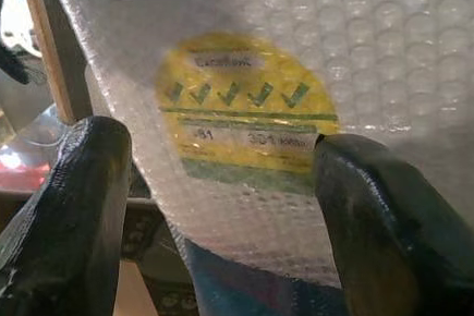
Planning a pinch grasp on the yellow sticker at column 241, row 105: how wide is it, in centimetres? Roughly 7.9 centimetres.
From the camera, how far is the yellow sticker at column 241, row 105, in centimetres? Roughly 18.0 centimetres.
